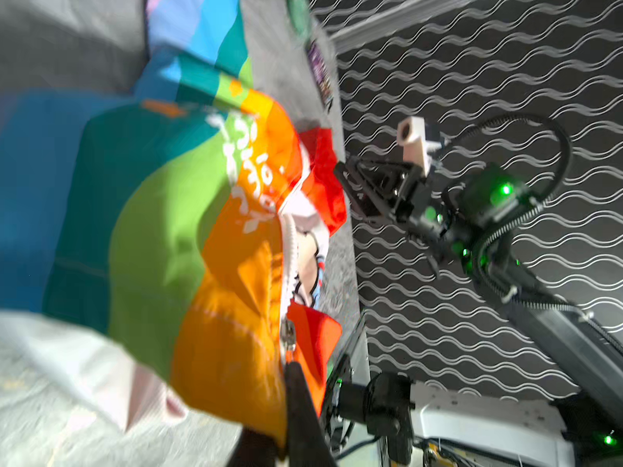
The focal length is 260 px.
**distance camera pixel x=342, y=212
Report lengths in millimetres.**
That's 529 millimetres.

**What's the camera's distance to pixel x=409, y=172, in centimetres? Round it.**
It's 33 centimetres away.

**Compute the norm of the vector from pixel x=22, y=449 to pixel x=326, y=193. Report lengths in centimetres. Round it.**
I'd say 43 centimetres.

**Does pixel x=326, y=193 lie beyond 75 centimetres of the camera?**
no

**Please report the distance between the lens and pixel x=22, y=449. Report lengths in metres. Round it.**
Around 0.13 metres.

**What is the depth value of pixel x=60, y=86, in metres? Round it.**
It's about 0.14 metres away.

